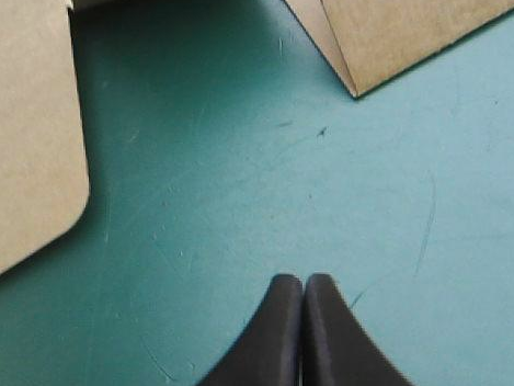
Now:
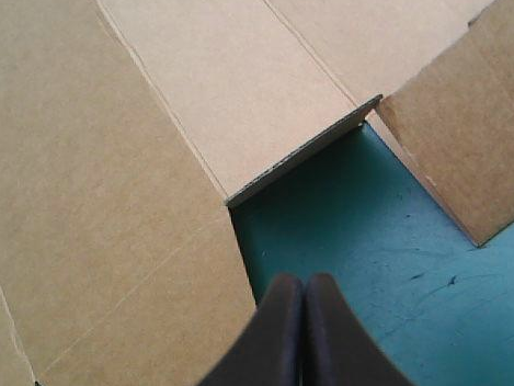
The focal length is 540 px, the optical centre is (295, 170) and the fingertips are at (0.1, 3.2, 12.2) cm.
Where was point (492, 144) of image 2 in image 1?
out of view
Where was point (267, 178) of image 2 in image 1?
out of view
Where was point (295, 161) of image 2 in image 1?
out of view
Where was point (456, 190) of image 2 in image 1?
[345, 13]
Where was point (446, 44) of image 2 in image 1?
out of view
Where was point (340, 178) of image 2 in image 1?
[213, 12]
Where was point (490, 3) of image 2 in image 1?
out of view
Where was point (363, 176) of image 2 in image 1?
[239, 11]
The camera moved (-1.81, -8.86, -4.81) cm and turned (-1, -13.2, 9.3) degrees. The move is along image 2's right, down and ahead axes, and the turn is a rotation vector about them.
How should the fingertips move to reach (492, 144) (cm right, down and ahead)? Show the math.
In image 1: out of view, so can't triangulate
Estimated depth ≈ 29.3 cm
Right of the camera = (x − centre x) × depth ÷ focal length = (492 − 295) × 29.3 ÷ 540 = 10.7 cm
Down from the camera = (y − centre y) × depth ÷ focal length = (144 − 170) × 29.3 ÷ 540 = -1.4 cm
Offset = (right, down, depth) − fingertips = (10.7, -1.4, 29.3) − (0.1, 3.2, 12.2) = (10.6, -4.6, 17.1) cm
If I closed now, would that point be between the fingertips? no
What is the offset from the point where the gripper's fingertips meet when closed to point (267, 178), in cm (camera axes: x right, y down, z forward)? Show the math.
In image 1: out of view, so can't triangulate
Estimated depth ≈ 31.8 cm
Right of the camera = (x − centre x) × depth ÷ focal length = (267 − 295) × 31.8 ÷ 540 = -1.6 cm
Down from the camera = (y − centre y) × depth ÷ focal length = (178 − 170) × 31.8 ÷ 540 = 0.5 cm
Offset = (right, down, depth) − fingertips = (-1.6, 0.5, 31.8) − (0.1, 3.2, 12.2) = (-1.7, -2.7, 19.6) cm
If I closed now, would that point be between the fingertips? no
